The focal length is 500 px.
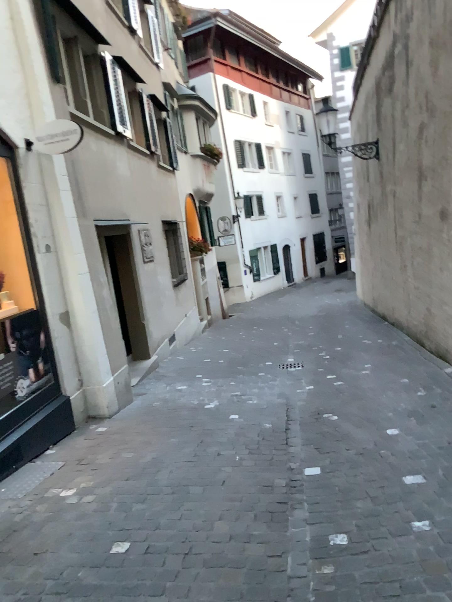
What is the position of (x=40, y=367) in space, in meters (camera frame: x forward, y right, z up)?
(4.35, -1.61, -0.63)

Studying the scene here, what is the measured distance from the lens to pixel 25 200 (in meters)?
4.47

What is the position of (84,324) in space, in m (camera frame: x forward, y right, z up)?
(4.98, -1.40, -0.30)

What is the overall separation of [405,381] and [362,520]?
8.71ft

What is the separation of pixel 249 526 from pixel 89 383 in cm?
282

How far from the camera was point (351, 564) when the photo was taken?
2.20 m

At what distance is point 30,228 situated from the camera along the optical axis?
177 inches

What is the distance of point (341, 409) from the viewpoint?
14.4ft

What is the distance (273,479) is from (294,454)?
1.41 feet

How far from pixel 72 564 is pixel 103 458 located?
4.54 feet

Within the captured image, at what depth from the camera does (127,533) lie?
2.65 metres

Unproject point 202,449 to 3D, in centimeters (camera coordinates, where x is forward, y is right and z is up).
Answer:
(381, -17, -118)

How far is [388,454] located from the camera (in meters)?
3.28

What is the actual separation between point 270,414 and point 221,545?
214 centimetres

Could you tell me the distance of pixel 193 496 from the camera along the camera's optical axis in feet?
9.93

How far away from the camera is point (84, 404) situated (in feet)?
16.4

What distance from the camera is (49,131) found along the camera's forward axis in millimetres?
4445

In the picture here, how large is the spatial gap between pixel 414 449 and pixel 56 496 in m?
2.34
